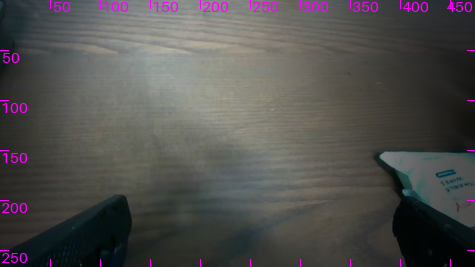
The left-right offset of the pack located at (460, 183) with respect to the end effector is 16.3 centimetres right.
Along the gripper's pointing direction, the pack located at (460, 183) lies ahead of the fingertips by 10.6 centimetres.
